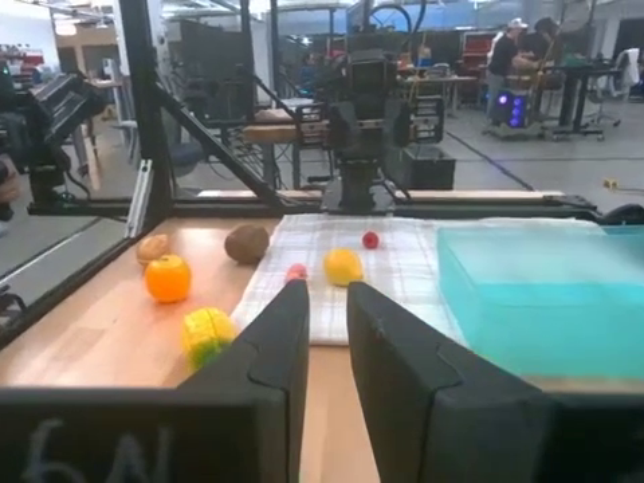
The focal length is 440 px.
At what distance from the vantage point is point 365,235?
2.066ft

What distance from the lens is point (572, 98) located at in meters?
5.108

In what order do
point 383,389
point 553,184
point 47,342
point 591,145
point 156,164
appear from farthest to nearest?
point 591,145
point 553,184
point 156,164
point 47,342
point 383,389

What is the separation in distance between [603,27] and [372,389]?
6.108 metres

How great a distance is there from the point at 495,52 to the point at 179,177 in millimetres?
4974

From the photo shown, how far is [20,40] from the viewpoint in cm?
360.7

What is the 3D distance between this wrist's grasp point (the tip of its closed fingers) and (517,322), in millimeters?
283

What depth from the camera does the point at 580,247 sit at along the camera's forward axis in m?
0.520

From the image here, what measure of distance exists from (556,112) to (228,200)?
535.1cm

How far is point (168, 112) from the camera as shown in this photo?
0.721 meters

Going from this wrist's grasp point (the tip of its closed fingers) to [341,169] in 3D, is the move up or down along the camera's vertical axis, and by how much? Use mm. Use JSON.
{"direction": "up", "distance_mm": 139}

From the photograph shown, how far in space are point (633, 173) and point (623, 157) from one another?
0.582 meters

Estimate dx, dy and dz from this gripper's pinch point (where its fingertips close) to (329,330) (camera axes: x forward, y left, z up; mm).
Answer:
(319, -6, -69)

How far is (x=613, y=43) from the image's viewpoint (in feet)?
16.187

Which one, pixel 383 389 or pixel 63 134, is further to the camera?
pixel 63 134

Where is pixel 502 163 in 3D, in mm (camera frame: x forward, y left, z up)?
(4302, -1707, 749)

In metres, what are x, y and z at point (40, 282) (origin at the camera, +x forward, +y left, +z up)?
(0.558, 0.383, -0.056)

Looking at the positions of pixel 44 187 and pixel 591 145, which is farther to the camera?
pixel 591 145

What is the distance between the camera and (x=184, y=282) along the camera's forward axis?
0.488 m

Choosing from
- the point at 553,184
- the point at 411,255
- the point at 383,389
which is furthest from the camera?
the point at 553,184

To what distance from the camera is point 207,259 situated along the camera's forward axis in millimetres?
605

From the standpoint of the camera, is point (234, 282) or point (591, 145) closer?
point (234, 282)

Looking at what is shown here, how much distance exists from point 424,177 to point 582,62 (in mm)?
3646

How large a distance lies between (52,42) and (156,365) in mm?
4619

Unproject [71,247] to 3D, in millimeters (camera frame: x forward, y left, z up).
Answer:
(703, 426, -10)

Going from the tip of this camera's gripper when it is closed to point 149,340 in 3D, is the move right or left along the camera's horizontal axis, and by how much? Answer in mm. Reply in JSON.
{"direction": "left", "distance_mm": 173}

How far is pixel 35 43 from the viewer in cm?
370.8
